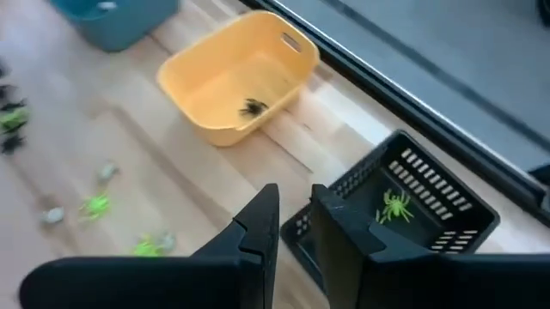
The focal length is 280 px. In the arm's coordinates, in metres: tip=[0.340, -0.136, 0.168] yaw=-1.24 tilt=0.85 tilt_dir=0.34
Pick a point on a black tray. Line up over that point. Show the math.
Black tray: pixel (453, 223)
Spot straight below the gripper: (285, 257)
Offset right in the picture ≈ 0.159 m
Offset up in the picture ≈ 0.029 m
Picture right, in the arm's axes = (cos(yaw), sin(yaw)) = (cos(-1.24), sin(-1.24)) = (0.325, -0.946)
Picture up, in the arm's axes = (-sin(yaw), cos(yaw)) = (0.946, 0.325)
Move = offset right × picture right + offset up × picture up = 0.159 × (0.325, -0.946) + 0.029 × (0.946, 0.325) = (0.079, -0.141) m
Target = tip + move = (0.340, -0.136) + (0.079, -0.141) = (0.419, -0.277) m
Length of the move = √(0.079² + (-0.141)²) = 0.162 m
Already lined up (within 0.02 m)? 0.162 ≥ 0.02, so no
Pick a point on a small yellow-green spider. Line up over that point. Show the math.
Small yellow-green spider: pixel (96, 206)
Spot straight below the gripper: (285, 257)
Offset right in the picture ≈ -0.186 m
Offset up in the picture ≈ 0.045 m
Picture right, in the arm's axes = (cos(yaw), sin(yaw)) = (cos(-1.24), sin(-1.24)) = (0.325, -0.946)
Picture up, in the arm's axes = (-sin(yaw), cos(yaw)) = (0.946, 0.325)
Move = offset right × picture right + offset up × picture up = -0.186 × (0.325, -0.946) + 0.045 × (0.946, 0.325) = (-0.018, 0.191) m
Target = tip + move = (0.340, -0.136) + (-0.018, 0.191) = (0.322, 0.055) m
Length of the move = √((-0.018)² + 0.191²) = 0.192 m
Already lined up (within 0.02 m)? 0.192 ≥ 0.02, so no
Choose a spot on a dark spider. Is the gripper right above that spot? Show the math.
Dark spider: pixel (256, 106)
Spot straight below the gripper: (285, 257)
Offset right in the picture ≈ -0.031 m
Offset up in the picture ≈ 0.164 m
Picture right, in the arm's axes = (cos(yaw), sin(yaw)) = (cos(-1.24), sin(-1.24)) = (0.325, -0.946)
Picture up, in the arm's axes = (-sin(yaw), cos(yaw)) = (0.946, 0.325)
Move = offset right × picture right + offset up × picture up = -0.031 × (0.325, -0.946) + 0.164 × (0.946, 0.325) = (0.145, 0.083) m
Target = tip + move = (0.340, -0.136) + (0.145, 0.083) = (0.485, -0.053) m
Length of the move = √(0.145² + 0.083²) = 0.167 m
Lined up (within 0.02 m)? 0.167 ≥ 0.02, so no
